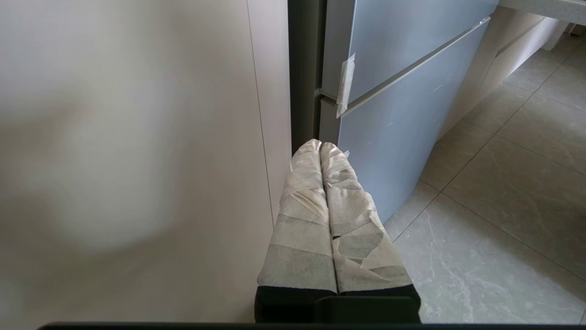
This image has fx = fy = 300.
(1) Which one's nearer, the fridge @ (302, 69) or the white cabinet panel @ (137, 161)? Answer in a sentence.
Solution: Between the fridge @ (302, 69) and the white cabinet panel @ (137, 161), the one closer to the camera is the white cabinet panel.
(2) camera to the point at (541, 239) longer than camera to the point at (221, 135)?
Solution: Yes
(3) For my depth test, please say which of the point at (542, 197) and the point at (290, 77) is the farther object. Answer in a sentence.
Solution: From the camera's viewpoint, the farther of the point at (542, 197) and the point at (290, 77) is the point at (542, 197).
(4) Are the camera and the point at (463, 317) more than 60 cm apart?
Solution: Yes
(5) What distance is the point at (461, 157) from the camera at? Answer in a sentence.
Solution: Relative to the camera, the point at (461, 157) sits at a depth of 152.2 cm.
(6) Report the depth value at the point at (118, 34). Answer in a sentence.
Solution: The camera is separated from the point at (118, 34) by 28.5 cm.
